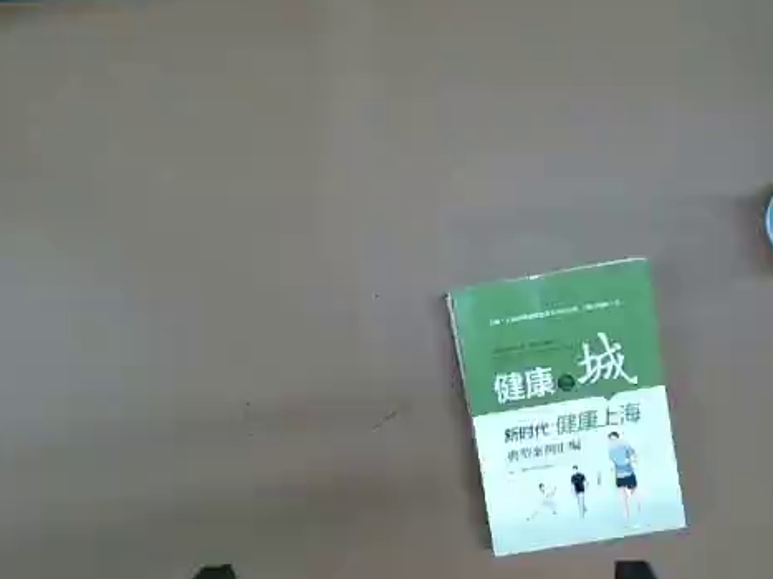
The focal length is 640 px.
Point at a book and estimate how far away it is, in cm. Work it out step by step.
Position in the image: (558, 348)
Opposite edges: (546, 274), (591, 540)
Size in pixels = √((591 - 546)² + (540 - 274)²) = 270 px
Real size ≈ 23.9 cm
Distance from the camera = focal length · real size / size in pixels = 640 · 23.9 / 270 = 56.7 cm
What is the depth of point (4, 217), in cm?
57.9
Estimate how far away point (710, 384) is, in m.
0.609
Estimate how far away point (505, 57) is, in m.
0.594
